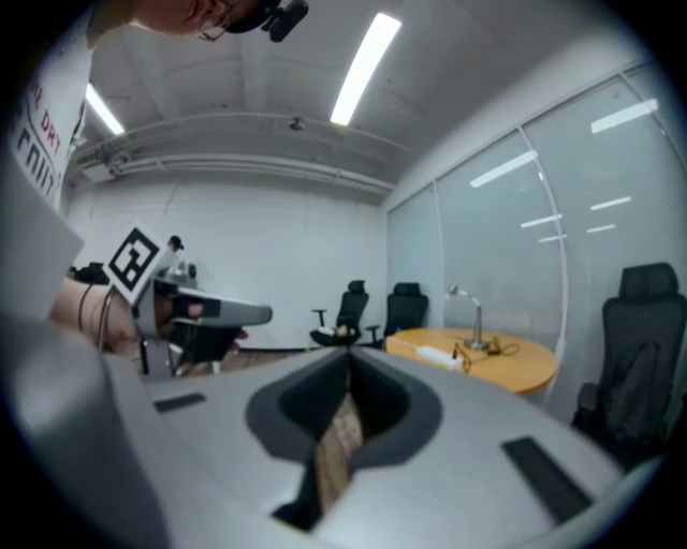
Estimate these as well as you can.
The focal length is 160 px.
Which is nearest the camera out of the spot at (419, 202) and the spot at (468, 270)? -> The spot at (468, 270).
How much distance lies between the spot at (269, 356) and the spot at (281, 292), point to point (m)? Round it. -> About 1.0 m.
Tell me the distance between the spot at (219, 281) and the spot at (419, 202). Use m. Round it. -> About 3.1 m.
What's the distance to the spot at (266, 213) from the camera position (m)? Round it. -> About 2.3 m.
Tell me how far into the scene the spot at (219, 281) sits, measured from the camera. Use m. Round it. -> About 2.0 m.
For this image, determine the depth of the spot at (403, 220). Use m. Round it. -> About 2.3 m.
